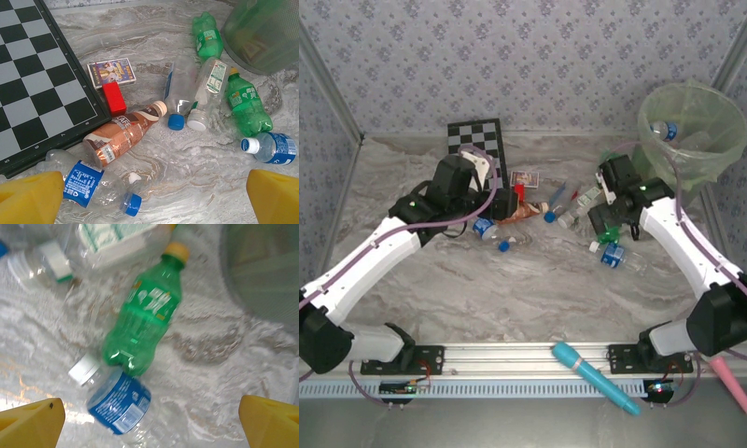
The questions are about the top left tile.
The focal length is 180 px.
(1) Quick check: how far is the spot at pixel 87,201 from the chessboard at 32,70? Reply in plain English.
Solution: Around 24.0 cm, point to point.
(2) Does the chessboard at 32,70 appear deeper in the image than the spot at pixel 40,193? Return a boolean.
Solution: True
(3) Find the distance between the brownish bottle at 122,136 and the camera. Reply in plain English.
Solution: Roughly 28.8 cm from the viewpoint.
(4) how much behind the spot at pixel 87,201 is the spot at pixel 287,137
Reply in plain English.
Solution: The spot at pixel 287,137 is farther by 10.7 cm.
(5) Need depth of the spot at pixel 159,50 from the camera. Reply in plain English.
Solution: I'd estimate 45.5 cm.
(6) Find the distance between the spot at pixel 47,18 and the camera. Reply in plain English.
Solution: Around 36.8 cm.
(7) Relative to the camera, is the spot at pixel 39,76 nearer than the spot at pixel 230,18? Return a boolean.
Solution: True
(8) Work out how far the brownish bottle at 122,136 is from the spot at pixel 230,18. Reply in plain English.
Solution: roughly 43.5 cm
